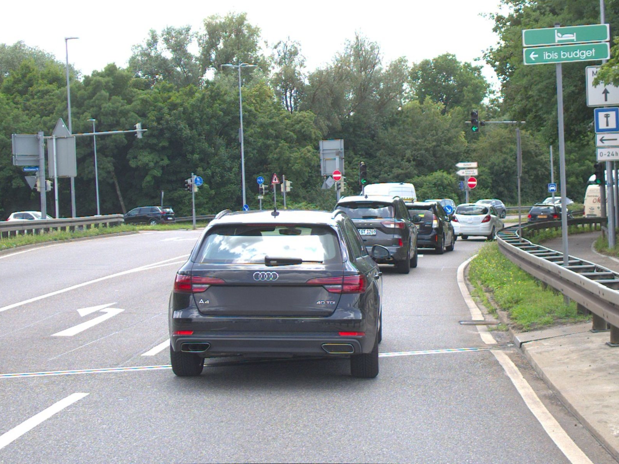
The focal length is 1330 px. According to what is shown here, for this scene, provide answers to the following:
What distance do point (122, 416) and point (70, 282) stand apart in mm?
15037

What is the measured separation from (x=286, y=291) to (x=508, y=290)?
1144 cm

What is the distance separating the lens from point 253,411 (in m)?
9.58

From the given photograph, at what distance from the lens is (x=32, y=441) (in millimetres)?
8412

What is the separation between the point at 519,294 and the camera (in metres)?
18.5

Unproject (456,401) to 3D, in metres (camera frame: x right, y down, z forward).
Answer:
(1.14, 1.32, 10.37)

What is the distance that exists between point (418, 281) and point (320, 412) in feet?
52.7

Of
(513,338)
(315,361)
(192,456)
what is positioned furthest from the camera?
(513,338)

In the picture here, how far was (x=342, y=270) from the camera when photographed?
1036 centimetres

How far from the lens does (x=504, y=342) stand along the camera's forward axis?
14596mm

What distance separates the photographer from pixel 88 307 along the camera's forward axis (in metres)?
19.1

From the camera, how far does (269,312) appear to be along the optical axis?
10374 millimetres

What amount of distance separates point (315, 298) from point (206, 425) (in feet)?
5.61

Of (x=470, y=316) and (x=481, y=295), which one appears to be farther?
(x=481, y=295)

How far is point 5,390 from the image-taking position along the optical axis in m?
10.7

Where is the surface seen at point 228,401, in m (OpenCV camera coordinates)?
(-0.62, 1.30, 10.18)

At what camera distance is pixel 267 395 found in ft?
34.5

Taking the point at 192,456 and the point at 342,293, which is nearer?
the point at 192,456

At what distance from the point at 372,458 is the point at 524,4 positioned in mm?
41794

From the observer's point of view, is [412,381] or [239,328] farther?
[412,381]

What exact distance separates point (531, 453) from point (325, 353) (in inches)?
98.4

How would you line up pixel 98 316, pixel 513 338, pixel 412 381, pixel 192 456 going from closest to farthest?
pixel 192 456 < pixel 412 381 < pixel 513 338 < pixel 98 316

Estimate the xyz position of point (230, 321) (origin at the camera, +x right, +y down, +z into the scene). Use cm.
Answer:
(-61, 70, 1030)
